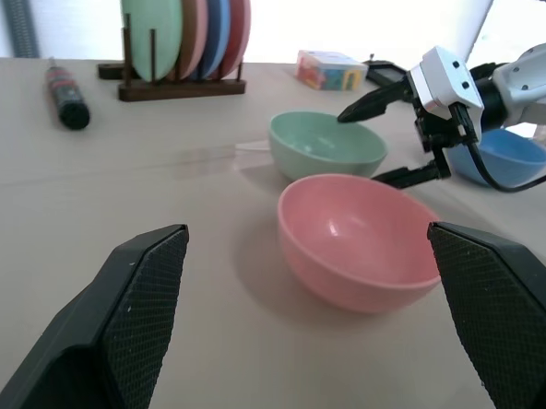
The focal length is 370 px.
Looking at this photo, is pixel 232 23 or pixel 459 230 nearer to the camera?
pixel 459 230

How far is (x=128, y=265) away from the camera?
72 millimetres

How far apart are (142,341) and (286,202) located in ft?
0.715

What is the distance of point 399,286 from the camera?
210mm

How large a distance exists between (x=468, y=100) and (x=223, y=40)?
38.3cm

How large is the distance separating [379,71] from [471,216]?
530 mm

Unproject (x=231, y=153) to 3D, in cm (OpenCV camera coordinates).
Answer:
(-5.0, -6.2, 44.8)

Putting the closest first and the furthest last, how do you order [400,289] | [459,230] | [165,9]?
[459,230]
[400,289]
[165,9]

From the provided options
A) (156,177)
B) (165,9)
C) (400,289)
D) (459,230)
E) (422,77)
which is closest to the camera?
(459,230)

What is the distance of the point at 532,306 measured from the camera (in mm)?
61

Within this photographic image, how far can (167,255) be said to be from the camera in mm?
87

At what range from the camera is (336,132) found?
0.451 metres

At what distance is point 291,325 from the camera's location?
0.242m

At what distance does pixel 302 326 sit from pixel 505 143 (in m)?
0.453

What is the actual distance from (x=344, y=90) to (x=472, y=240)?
73.0 cm

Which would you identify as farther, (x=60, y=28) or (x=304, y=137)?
(x=60, y=28)

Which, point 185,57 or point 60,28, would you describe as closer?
point 185,57

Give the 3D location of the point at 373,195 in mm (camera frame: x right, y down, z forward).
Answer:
(88, -7, 321)

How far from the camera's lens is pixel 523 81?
11.84 inches

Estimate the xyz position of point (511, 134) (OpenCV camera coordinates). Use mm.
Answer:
(344, -102, 514)

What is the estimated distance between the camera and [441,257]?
0.320 ft

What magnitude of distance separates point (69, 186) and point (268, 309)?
0.230 metres

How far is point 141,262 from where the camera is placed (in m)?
0.074
